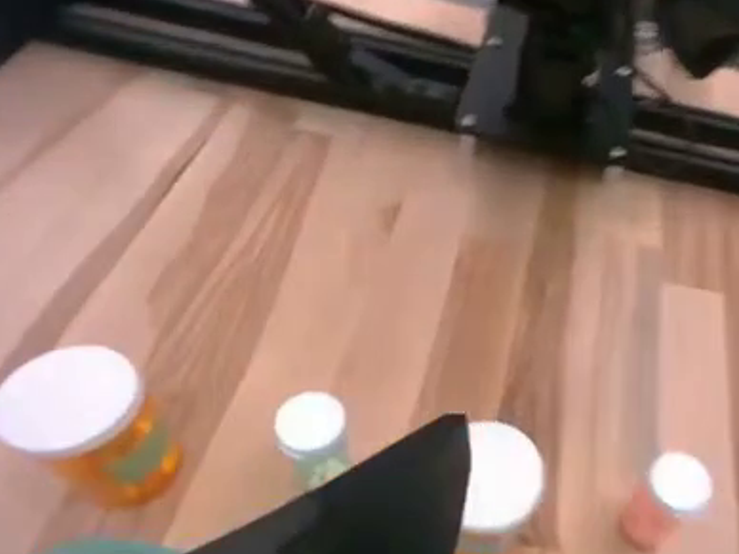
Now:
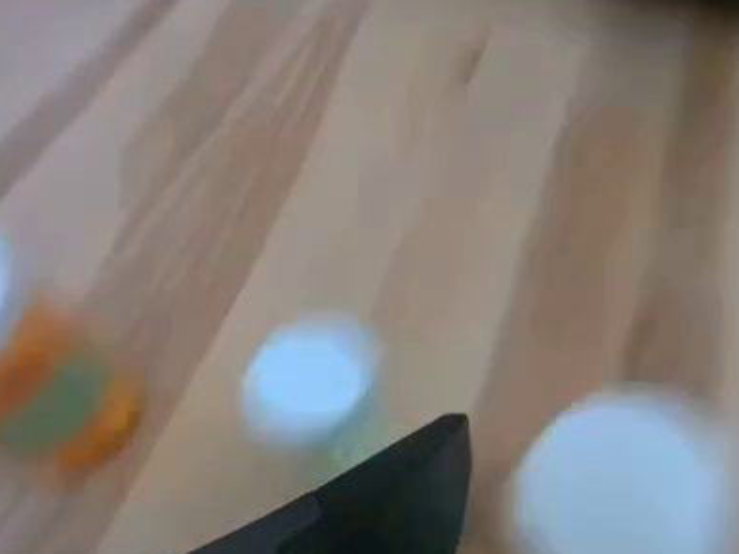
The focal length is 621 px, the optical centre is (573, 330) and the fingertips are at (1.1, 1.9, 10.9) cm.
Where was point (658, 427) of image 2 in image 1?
[521, 446]
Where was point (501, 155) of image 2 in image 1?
[417, 279]
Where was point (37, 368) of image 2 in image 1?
[137, 433]
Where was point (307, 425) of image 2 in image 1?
[303, 458]
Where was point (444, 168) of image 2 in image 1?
[378, 290]
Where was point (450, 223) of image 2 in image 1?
[384, 327]
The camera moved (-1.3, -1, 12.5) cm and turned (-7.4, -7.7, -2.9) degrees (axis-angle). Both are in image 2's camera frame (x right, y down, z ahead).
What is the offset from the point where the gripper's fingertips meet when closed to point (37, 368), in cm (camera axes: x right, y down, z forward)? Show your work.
Same point in image 1: (137, 433)
Lens distortion: small
With the camera's turn undone = (137, 433) rotated by (7.4, 7.7, 2.9) degrees = (253, 329)
Shift in x = 253 - 37 = 216 px
Pixels from centre = 253 - 573 = -320 px
Depth = (focal length × move right - pixels from centre × move ahead) / shift = (621 × (-1.3) - (-320) × 12.5) / 216 = (-807.3 - (-4000)) / 216 = 3192.7 / 216 = 14.8 cm
Right of the camera ≈ -13.0 cm
Down from the camera ≈ 0.9 cm
From the fingertips = (right, down, depth) - fingertips = (-13.0, 0.9, 14.8) - (1.1, 1.9, 10.9) = (-14.1, -1.0, 3.9) cm
Would closing now pinch that exact spot? no
